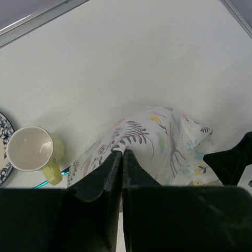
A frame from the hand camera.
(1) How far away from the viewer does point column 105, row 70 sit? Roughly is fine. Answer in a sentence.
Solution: From the viewpoint of this photo, point column 105, row 70 is 517 millimetres away.
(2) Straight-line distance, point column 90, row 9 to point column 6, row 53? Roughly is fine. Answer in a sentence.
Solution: In the real scene, point column 90, row 9 and point column 6, row 53 are separated by 247 millimetres, point to point.
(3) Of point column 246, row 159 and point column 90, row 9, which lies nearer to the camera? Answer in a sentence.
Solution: Measured from the camera, the closer of point column 246, row 159 and point column 90, row 9 is point column 246, row 159.
